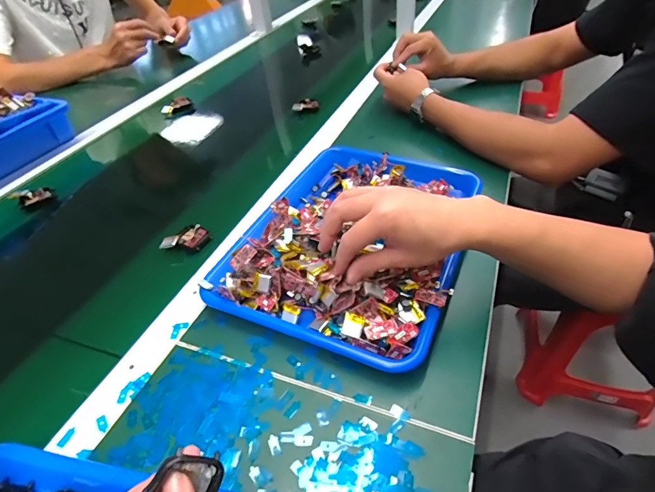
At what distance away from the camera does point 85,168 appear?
0.80 m

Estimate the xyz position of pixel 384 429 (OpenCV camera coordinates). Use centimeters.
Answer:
(5.0, 15.8, 33.5)

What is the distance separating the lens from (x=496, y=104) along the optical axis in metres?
0.79

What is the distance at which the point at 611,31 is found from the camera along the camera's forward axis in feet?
2.15

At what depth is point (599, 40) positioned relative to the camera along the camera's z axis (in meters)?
0.68

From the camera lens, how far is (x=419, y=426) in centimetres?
33.2

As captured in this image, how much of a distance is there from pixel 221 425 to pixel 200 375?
57 millimetres

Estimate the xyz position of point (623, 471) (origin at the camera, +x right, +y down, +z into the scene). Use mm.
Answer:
(305, 232, 380)

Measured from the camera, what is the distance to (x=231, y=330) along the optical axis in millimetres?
421

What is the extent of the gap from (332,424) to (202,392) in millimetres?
126

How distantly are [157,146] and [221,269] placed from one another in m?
1.07

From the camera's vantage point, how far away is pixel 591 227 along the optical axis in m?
0.37

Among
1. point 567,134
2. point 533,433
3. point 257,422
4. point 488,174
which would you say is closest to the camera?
point 257,422

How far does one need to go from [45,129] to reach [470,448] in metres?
0.80

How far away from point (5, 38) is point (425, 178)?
993 mm

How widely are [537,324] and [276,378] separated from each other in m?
0.87

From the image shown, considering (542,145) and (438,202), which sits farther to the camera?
(542,145)

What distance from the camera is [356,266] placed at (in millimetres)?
368

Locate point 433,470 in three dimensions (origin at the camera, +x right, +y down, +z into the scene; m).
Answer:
(0.086, 0.179, 0.307)

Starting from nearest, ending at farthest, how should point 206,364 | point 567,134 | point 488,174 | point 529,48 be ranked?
point 206,364, point 567,134, point 488,174, point 529,48

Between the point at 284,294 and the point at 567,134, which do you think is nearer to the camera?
the point at 284,294

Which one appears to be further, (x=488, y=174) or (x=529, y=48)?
(x=529, y=48)

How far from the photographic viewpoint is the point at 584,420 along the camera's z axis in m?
0.98
